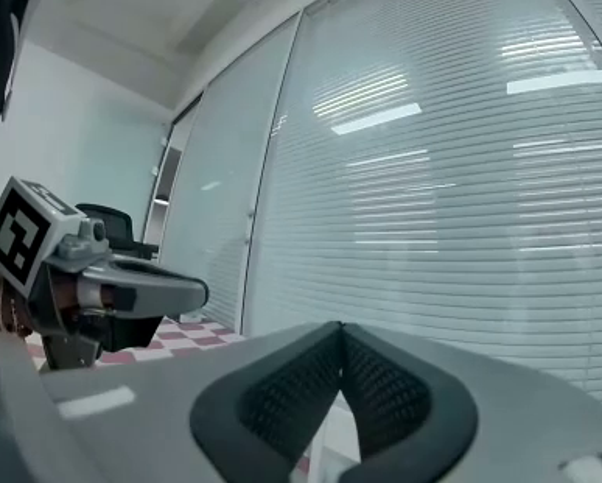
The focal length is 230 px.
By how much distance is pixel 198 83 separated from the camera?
6.855 feet

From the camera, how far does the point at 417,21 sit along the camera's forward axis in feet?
1.659

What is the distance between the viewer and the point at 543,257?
28.8 cm

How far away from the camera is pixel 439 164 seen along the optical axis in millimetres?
447

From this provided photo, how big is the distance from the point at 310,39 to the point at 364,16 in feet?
1.013

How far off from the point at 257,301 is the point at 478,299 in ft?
2.151

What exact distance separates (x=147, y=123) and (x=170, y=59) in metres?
1.053

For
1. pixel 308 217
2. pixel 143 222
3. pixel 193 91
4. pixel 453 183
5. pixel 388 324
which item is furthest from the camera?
pixel 143 222

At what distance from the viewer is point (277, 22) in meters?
1.145

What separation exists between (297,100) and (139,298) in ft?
3.011

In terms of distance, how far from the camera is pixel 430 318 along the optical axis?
1.408 feet

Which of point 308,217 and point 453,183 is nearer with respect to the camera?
point 453,183

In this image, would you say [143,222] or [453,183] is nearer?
[453,183]

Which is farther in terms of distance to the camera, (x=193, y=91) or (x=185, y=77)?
(x=185, y=77)

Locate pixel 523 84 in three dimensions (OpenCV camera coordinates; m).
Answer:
(0.491, -0.340, 0.303)

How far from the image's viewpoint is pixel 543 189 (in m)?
0.289

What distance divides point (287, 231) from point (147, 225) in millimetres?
2334

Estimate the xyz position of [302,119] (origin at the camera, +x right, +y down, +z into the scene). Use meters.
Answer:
(-0.004, -0.453, 0.797)

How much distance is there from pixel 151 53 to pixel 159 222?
87.27 inches

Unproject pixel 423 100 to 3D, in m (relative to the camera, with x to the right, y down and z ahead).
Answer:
(0.314, -0.364, 0.482)

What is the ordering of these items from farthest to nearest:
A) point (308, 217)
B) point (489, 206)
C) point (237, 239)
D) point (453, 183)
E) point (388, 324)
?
point (237, 239), point (308, 217), point (388, 324), point (453, 183), point (489, 206)

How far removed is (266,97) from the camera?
39.64 inches

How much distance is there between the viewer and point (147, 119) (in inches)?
93.11
